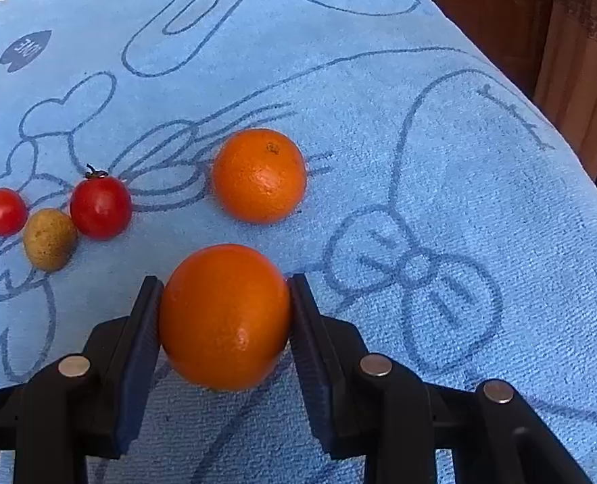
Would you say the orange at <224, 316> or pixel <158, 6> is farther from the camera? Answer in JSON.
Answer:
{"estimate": "pixel <158, 6>"}
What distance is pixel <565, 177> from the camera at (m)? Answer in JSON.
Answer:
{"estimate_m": 0.166}
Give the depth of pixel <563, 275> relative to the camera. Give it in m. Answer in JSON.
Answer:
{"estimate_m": 0.141}
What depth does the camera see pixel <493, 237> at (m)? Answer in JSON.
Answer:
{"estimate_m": 0.157}
